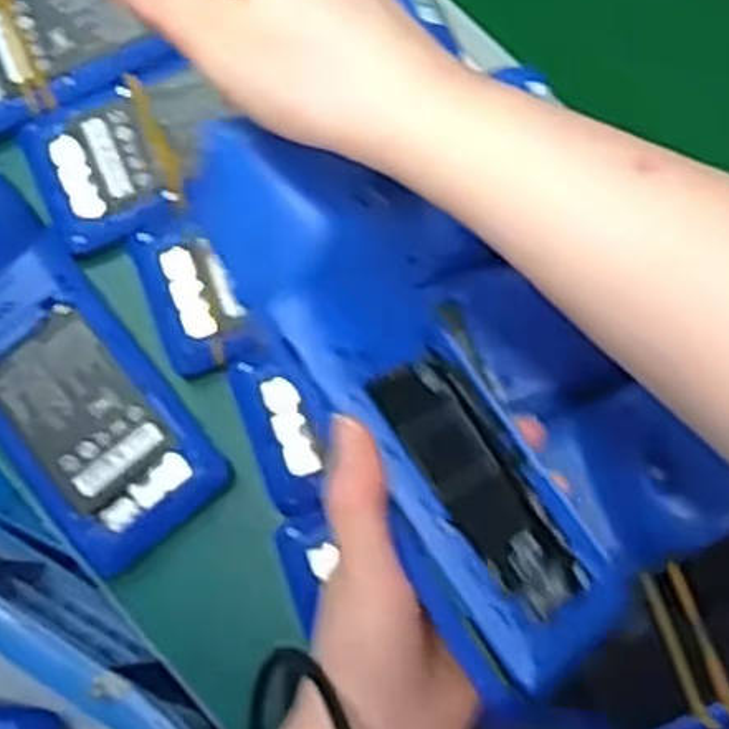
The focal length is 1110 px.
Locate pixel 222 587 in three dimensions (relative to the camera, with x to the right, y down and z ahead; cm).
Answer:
(-6.8, 10.7, 55.6)

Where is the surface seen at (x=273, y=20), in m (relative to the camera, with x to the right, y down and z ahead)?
(-0.027, -0.102, 0.323)

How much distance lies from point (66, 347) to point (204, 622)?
0.148 meters

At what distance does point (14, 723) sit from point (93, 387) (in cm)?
16.5

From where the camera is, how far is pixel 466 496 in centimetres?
41.5

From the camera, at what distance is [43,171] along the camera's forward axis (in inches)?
23.18

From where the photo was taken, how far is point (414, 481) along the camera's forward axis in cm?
38.4

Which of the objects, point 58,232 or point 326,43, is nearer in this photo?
point 326,43

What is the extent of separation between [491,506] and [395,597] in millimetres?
56

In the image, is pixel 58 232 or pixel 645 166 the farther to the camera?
pixel 58 232

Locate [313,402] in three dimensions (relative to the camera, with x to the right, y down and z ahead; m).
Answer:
(-0.018, 0.013, 0.395)

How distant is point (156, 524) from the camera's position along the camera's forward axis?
1.771ft

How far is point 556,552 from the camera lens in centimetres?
42.0

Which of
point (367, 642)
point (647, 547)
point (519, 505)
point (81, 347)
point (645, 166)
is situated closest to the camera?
point (645, 166)

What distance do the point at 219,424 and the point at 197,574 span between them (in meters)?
0.073

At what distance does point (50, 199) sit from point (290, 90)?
29.1cm

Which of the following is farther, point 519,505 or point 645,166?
point 519,505

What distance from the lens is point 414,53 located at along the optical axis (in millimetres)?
324

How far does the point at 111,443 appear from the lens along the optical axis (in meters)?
0.545

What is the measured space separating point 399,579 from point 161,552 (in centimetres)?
20.1

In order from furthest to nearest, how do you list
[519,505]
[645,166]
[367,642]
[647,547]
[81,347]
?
[81,347] → [647,547] → [519,505] → [367,642] → [645,166]

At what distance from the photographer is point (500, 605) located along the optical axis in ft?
1.230

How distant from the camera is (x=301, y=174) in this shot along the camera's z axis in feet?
1.282
